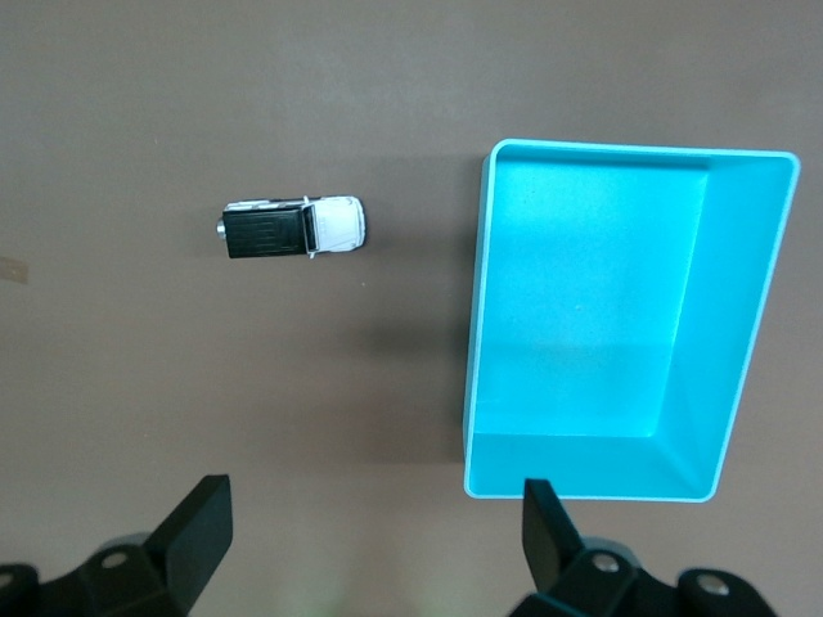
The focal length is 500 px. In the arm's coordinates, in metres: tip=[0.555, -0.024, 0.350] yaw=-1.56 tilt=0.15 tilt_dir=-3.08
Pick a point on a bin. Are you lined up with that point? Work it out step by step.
Bin: pixel (473, 359)
Spot straight below the gripper: (397, 277)
Error right in the image ≈ 0.068 m
Error up in the image ≈ -0.058 m
Image right, in the arm's axes = (cos(yaw), sin(yaw)) = (cos(-1.56), sin(-1.56)) = (0.011, -1.000)
Image up, in the arm's axes = (-sin(yaw), cos(yaw)) = (1.000, 0.011)
Move = error right · image right + error up · image up = 0.068 · (0.011, -1.000) + (-0.058) · (1.000, 0.011) = (-0.057, -0.069) m
New position = tip + move = (0.555, -0.024) + (-0.057, -0.069) = (0.498, -0.093) m
Distance to move = √((-0.057)² + (-0.069)²) = 0.089 m
Lined up (within 0.02 m)? 0.089 ≥ 0.02, so no
